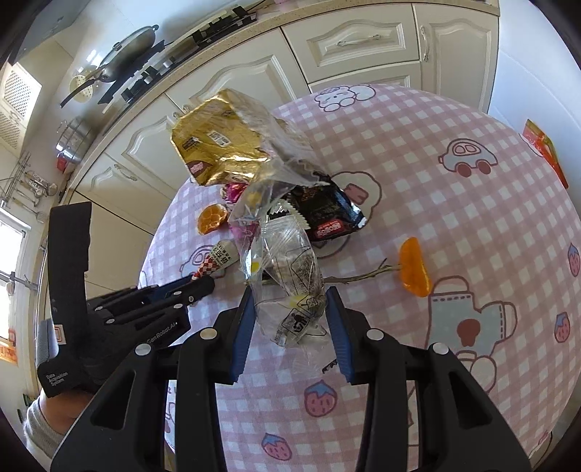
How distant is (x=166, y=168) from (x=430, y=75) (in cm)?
111.0

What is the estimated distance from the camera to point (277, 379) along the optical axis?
0.513 ft

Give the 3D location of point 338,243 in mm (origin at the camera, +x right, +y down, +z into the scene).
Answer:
(40, 6, 182)

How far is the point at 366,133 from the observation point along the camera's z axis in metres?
0.212

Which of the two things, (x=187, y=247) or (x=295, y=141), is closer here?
(x=295, y=141)

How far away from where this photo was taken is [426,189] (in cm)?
16.7

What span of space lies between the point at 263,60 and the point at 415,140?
55.3 cm

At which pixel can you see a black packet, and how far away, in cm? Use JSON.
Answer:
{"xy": [326, 210], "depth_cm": 18.0}

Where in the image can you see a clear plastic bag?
(290,261)

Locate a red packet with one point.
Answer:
[545, 149]

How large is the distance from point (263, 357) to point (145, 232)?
141.1 centimetres

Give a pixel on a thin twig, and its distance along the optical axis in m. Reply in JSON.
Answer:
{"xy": [359, 275], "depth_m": 0.166}

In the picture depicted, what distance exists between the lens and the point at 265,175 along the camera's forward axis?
0.521ft

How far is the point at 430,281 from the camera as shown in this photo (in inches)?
5.59

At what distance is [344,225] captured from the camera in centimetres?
16.7

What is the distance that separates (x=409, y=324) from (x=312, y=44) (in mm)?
687

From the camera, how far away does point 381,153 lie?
197 millimetres

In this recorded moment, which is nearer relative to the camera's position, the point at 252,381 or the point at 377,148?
the point at 252,381

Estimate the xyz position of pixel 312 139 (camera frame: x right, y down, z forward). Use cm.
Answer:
(2.6, -10.8, 23.5)

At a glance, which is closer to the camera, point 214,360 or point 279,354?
point 214,360

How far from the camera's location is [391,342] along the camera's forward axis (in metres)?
0.069
